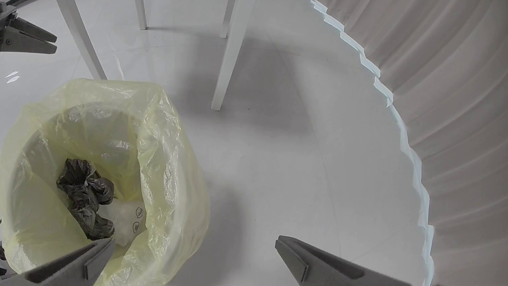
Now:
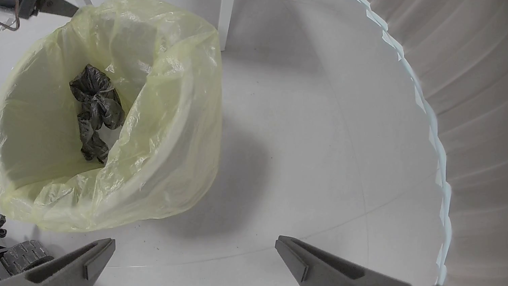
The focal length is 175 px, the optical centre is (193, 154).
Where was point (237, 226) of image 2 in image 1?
[219, 281]
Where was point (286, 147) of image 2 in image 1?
[270, 210]
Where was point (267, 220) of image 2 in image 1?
[248, 276]
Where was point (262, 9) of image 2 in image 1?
[259, 63]
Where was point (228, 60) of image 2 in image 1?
[221, 121]
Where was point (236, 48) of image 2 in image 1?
[231, 108]
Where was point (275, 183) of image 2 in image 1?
[256, 243]
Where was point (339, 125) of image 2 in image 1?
[322, 185]
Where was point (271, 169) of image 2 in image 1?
[254, 231]
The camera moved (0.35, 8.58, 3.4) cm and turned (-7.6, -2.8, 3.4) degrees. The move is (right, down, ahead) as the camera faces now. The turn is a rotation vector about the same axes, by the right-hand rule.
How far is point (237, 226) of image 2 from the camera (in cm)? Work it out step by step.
In image 1: (219, 281)
Lens distortion: too large to triangulate
Depth by eye ≈ 33.3 cm
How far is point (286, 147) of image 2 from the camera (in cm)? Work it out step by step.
In image 1: (270, 210)
Lens distortion: too large to triangulate
Depth by eye ≈ 36.9 cm
